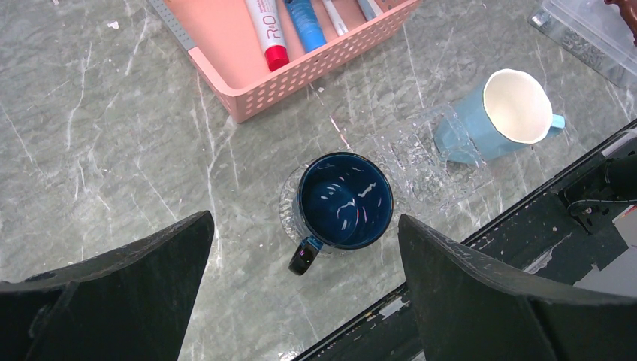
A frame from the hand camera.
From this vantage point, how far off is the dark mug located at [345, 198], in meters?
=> 0.369 m
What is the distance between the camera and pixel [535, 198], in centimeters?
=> 44.1 cm
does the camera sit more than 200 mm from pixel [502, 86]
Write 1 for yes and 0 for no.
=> 1
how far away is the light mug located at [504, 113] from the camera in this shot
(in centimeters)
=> 38.3 cm
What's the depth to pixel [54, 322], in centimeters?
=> 6.1 cm
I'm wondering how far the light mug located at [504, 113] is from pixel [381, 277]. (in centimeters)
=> 24.3 cm
